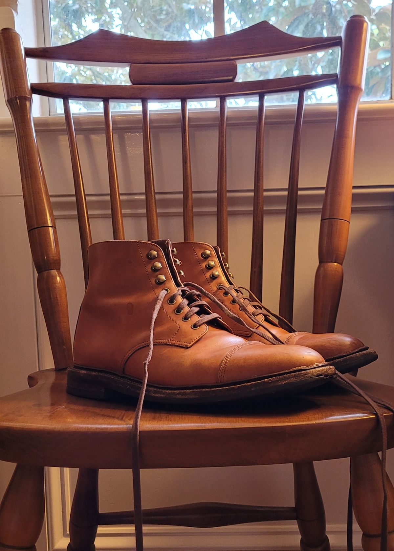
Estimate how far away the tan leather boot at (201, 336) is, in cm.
44.7
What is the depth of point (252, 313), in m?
0.570
